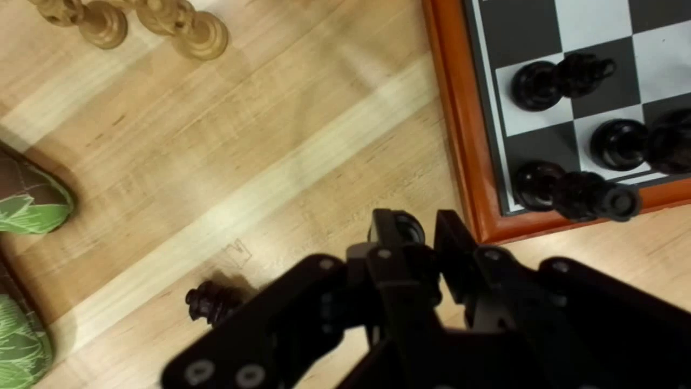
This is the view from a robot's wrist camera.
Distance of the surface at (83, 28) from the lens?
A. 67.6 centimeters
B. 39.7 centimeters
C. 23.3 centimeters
C

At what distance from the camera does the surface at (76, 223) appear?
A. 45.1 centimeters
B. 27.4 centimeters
B

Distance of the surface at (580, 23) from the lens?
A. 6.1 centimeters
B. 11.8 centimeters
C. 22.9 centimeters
C

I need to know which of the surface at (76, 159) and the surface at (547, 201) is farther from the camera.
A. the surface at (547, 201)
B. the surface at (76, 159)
B

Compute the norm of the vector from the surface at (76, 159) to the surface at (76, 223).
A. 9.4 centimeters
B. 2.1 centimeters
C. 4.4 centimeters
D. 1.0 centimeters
C

